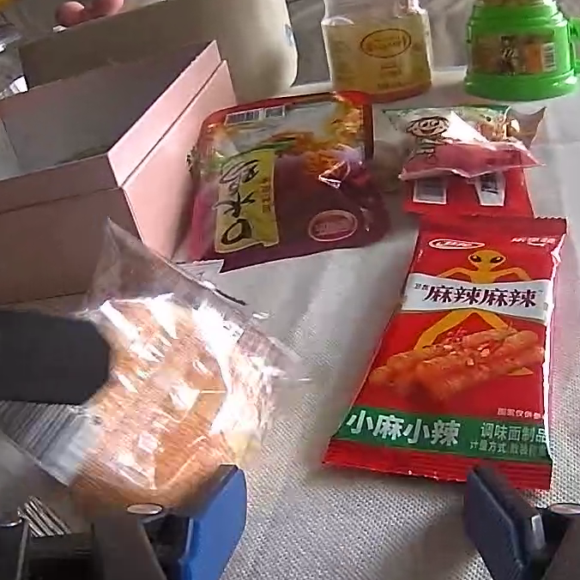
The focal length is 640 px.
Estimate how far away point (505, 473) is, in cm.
16.6
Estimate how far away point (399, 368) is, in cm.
20.3
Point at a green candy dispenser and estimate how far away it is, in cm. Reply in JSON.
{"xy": [516, 6], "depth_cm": 39.9}
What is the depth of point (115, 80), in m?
0.423
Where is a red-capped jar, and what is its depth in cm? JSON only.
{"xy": [374, 6], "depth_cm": 42.4}
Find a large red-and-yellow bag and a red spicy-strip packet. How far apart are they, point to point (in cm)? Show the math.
Large red-and-yellow bag: at (284, 178), depth ≈ 30.9 cm
Red spicy-strip packet: at (464, 349), depth ≈ 20.3 cm
Offset across the image ≈ 10.6 cm
Depth offset = 30.9 - 20.3 = 10.6 cm
Distance = √(offset across the image² + depth offset²) = √(10.6² + 10.6²) = 15.0 cm
